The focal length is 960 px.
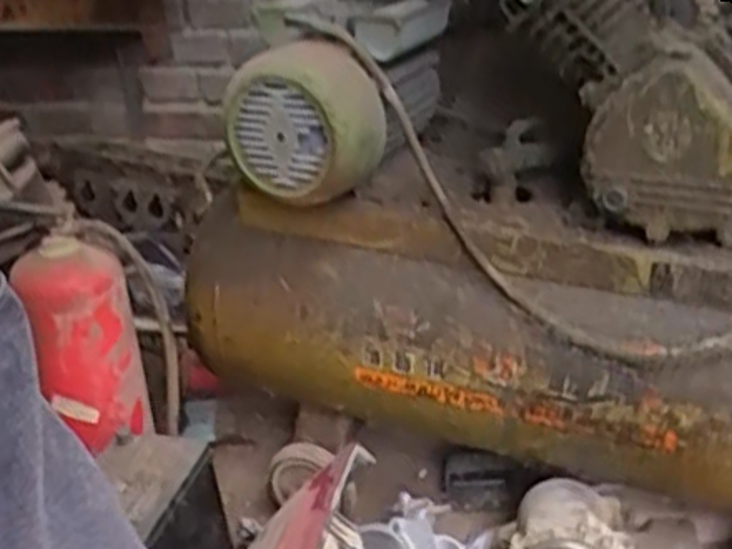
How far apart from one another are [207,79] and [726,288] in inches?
33.81

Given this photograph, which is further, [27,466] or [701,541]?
[701,541]

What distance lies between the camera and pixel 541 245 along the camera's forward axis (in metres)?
0.914

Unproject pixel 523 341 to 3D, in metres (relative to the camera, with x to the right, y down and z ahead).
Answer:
(0.154, 0.066, 0.940)

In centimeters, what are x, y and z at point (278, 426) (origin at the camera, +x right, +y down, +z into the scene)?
(-12.2, 21.3, 133.9)

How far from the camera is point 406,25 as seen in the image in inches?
35.76

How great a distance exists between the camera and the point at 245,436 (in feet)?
4.381

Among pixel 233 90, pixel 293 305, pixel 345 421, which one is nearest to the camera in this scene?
pixel 233 90

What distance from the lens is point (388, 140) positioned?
3.083 feet

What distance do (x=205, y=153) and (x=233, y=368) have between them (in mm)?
475

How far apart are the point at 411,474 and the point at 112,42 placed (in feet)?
2.681

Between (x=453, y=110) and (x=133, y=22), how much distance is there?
592 millimetres

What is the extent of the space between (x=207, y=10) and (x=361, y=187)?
576mm

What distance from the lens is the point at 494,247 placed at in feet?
3.076

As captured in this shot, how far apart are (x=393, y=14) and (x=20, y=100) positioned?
3.027 feet

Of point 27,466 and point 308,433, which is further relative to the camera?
point 308,433

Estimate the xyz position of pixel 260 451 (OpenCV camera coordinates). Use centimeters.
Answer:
(-14.5, 24.3, 131.3)

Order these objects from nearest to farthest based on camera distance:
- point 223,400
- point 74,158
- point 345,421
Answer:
point 345,421
point 223,400
point 74,158

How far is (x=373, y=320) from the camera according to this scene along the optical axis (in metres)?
1.009

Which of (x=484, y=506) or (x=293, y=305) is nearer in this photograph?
(x=293, y=305)

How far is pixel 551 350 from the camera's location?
0.926 m

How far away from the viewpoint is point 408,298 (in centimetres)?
98.8

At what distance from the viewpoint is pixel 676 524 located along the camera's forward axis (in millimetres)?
1146
